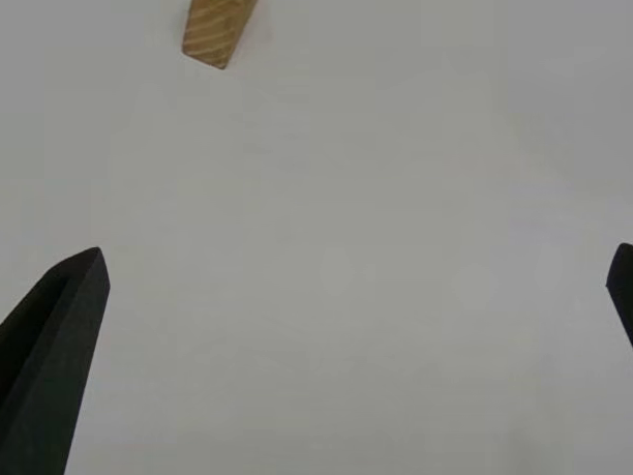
How far back from the lens is the grained wedge at pixel <220, 22> in cm? Roughly is fine. Spell it out. -> Thirty-four centimetres
I want to know how far the spot at pixel <203, 247> is from the camera. Give it in cm. Roughly is fine. Spell it out. -> Thirty-three centimetres
Estimate how far the spot at pixel <537, 65> lies from the grained wedge at pixel <220, 22> in the physical scene. Give it in cm. Roughly is fine. Spell it out. -> Sixteen centimetres
Measure the straight-line distance from the spot at pixel <421, 247> to the spot at pixel <148, 166>. Give it in cm. Roughly is fine. Spell it out. -> Fourteen centimetres
So how far away from us is the spot at pixel <48, 40> in this picture in cm? Roughly is fine. Spell it out. -> Thirty-five centimetres
